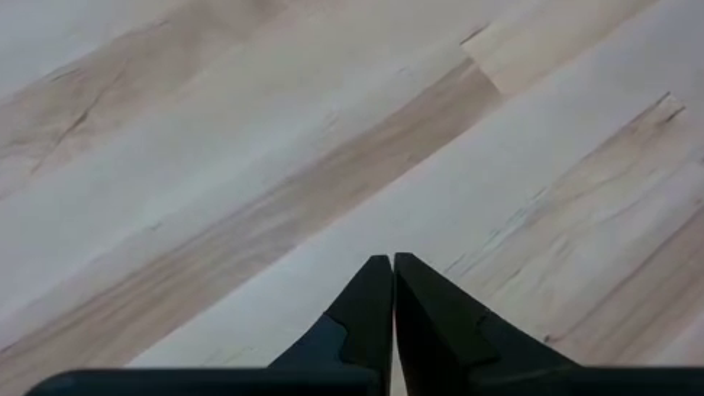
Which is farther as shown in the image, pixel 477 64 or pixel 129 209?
pixel 477 64

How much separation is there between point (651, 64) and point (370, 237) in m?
0.179

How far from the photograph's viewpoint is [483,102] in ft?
0.761

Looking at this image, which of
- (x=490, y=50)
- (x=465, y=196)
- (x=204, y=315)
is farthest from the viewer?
(x=490, y=50)

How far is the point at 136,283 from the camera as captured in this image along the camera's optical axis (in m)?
0.193

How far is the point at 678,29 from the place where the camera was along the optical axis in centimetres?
25.6

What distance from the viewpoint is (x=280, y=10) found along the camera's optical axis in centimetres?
23.4

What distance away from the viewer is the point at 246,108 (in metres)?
0.219

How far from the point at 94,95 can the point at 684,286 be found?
11.26 inches

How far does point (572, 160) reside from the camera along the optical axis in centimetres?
22.8

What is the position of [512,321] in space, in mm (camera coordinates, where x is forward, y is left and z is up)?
(205, -70, -54)

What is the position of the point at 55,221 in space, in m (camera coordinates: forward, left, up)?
(0.196, 0.126, -0.010)

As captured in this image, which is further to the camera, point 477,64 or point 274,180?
point 477,64

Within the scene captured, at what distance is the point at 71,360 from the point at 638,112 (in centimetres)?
28.4

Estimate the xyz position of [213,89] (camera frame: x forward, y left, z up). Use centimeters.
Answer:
(21.9, 6.5, 5.1)

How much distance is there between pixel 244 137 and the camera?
21.5 centimetres

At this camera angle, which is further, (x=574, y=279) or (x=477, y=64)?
(x=477, y=64)

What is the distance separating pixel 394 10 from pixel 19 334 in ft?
0.731

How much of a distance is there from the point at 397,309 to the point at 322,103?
0.150 m

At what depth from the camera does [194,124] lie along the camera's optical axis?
0.214m

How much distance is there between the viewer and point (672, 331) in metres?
0.211

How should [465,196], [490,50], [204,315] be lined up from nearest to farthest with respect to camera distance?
1. [204,315]
2. [465,196]
3. [490,50]

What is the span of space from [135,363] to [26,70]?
5.62 inches
